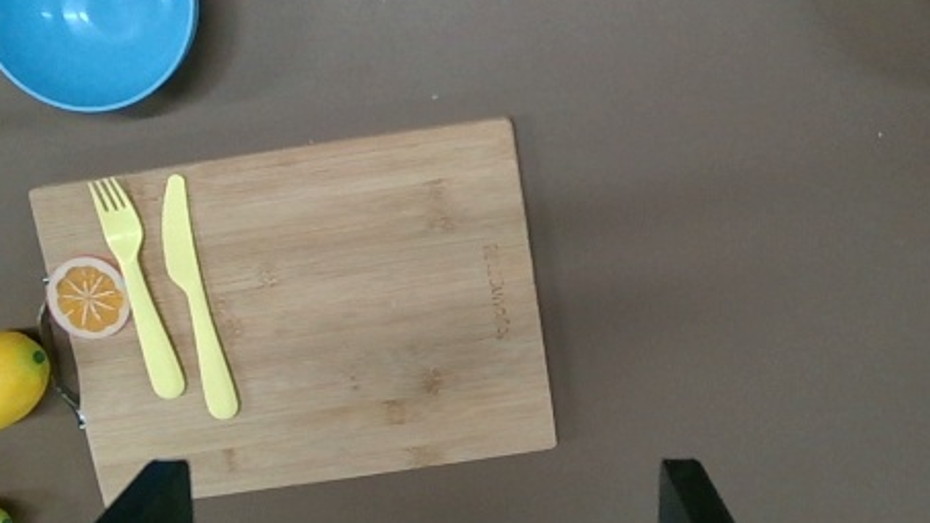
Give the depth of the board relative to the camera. 54.7 cm
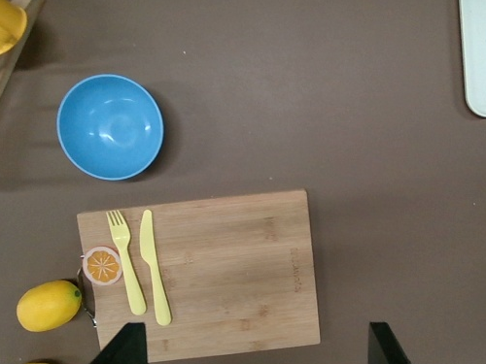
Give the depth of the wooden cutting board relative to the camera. 54.9 cm
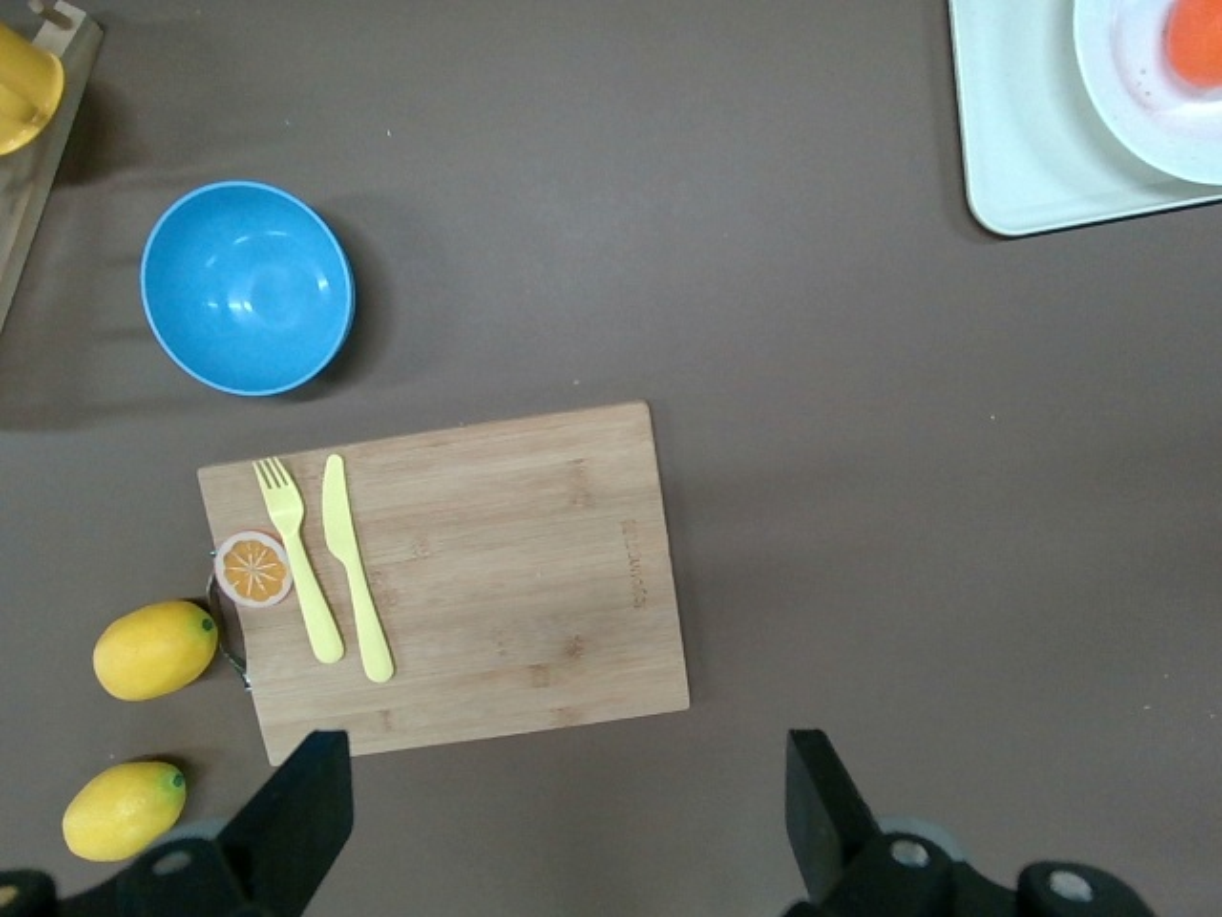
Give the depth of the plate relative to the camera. 50.7 cm
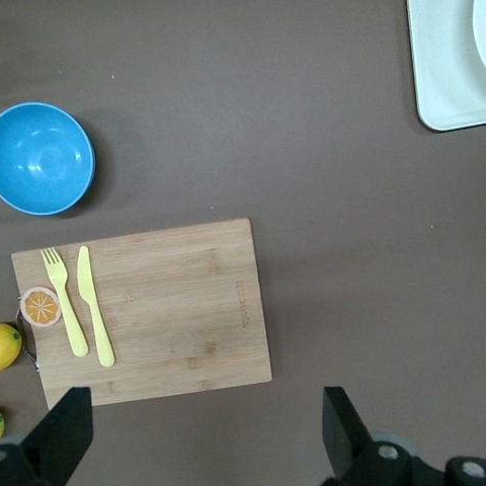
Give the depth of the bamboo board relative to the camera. 54.6 cm
